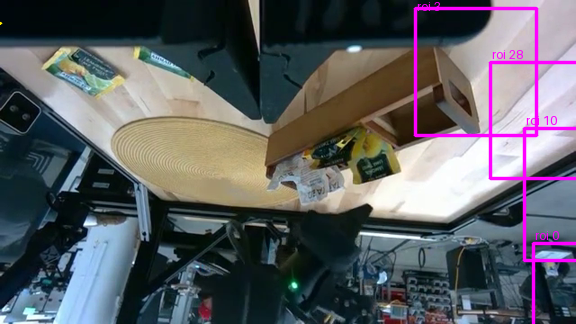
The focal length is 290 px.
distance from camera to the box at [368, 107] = 26.7 cm
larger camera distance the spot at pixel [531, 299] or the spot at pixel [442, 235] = the spot at pixel [531, 299]
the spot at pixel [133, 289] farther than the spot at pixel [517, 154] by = 26.6 cm
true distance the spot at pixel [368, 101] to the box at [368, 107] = 0.6 cm
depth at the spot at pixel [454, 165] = 42.4 cm
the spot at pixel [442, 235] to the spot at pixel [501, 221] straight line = 13.5 cm
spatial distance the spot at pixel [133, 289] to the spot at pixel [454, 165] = 68.9 cm
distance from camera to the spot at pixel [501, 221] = 54.5 cm
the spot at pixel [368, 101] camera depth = 26.9 cm
